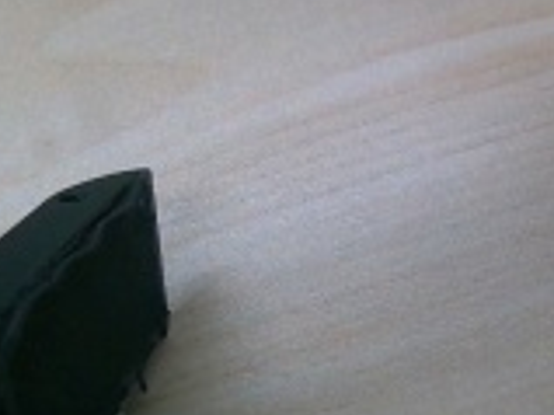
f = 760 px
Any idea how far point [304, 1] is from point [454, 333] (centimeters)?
6.2
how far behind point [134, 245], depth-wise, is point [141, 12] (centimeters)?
4.7
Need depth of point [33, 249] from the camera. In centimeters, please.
7.6
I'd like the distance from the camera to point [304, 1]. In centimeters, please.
12.9
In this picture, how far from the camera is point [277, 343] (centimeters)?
10.4
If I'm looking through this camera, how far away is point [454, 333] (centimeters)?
10.1
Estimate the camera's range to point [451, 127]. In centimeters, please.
11.4
